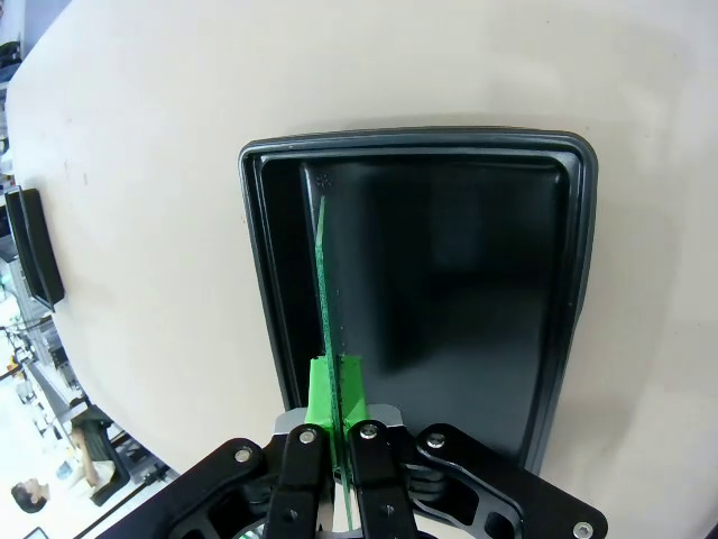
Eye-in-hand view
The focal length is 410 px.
> Say the depth of the tray at x=578, y=248.
4.5 in
> Measure pixel x=296, y=335 to the tray at x=578, y=248, straight line.
5.4 in
> How much distance separates the camera from pixel x=94, y=428?
89.4 in
> Measure how much further back pixel x=296, y=335 is relative to pixel x=445, y=468.
4.3 in
> From the camera, how far is pixel x=269, y=273?
7.4 in
